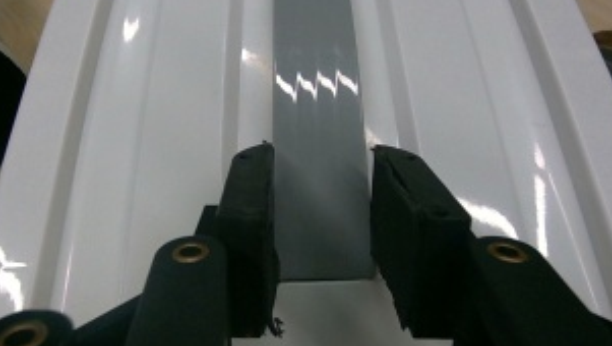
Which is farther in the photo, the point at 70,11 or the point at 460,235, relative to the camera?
the point at 70,11

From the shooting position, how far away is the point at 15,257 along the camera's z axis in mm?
118

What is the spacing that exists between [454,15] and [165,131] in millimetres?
128

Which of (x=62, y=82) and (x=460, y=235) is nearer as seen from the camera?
(x=460, y=235)

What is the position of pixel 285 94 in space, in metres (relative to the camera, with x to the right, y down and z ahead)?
(-0.008, -0.029, 0.161)

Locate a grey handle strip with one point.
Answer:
(316, 62)

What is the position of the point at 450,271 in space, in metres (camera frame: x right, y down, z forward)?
(0.026, 0.018, 0.082)

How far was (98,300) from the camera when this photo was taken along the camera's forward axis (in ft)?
0.40

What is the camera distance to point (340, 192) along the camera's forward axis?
0.14m

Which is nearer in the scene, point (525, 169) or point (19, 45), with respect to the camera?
point (525, 169)

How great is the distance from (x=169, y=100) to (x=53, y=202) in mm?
56

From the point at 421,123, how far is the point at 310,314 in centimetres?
8.4

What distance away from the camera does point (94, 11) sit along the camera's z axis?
0.566ft

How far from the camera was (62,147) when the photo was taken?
145 millimetres

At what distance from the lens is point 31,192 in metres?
0.13

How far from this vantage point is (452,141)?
0.541 feet

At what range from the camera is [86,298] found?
0.12 m

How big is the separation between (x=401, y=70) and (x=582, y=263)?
90 mm
